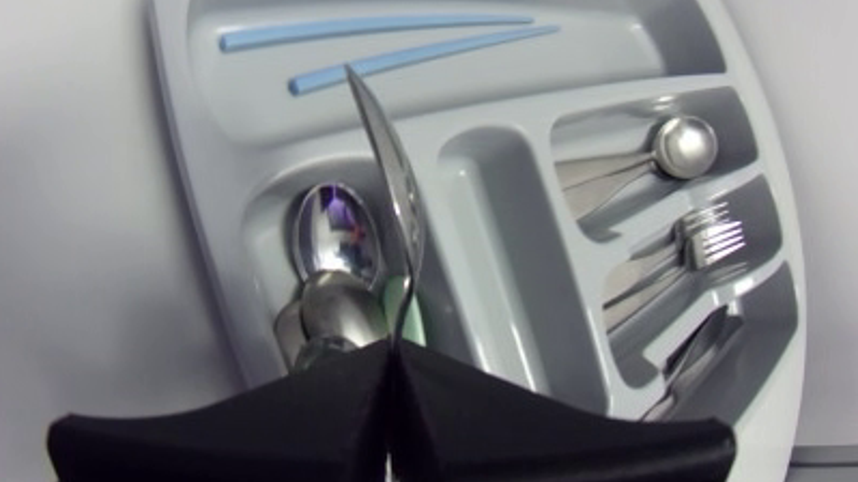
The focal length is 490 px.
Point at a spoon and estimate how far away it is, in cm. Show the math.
Position in the image: (336, 244)
Endpoints: (335, 269), (345, 186)
Size in pixels = sqrt((345 - 335)**2 + (269 - 186)**2) = 84 px
Physical size ~ 2.8 cm
Distance from the camera = focal length * physical size / size in pixels = 490 * 2.8 / 84 = 16.3 cm
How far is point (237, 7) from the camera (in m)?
0.17
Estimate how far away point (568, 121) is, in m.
0.20
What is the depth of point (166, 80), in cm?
13.3
